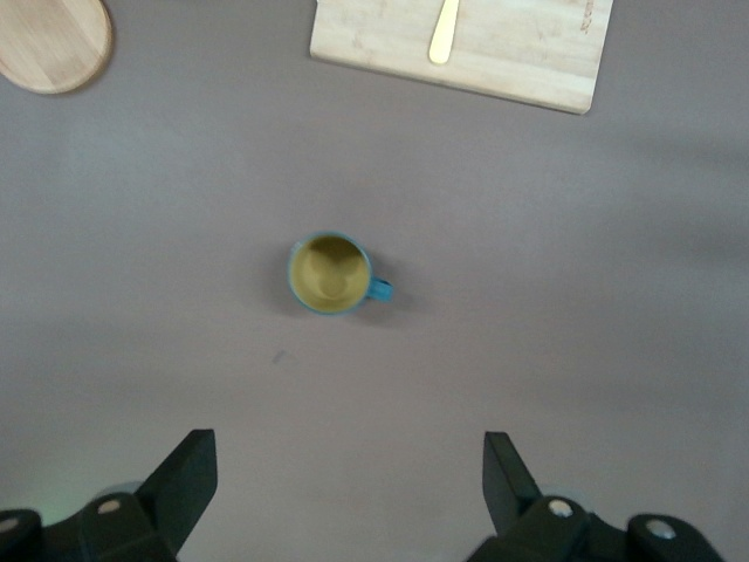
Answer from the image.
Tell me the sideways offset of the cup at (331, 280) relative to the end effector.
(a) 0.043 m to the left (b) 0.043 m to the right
a
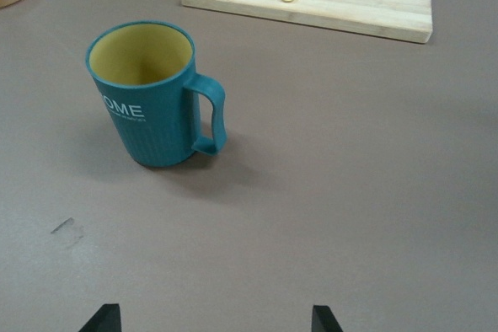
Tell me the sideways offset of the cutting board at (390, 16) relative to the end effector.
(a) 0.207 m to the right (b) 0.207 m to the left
a
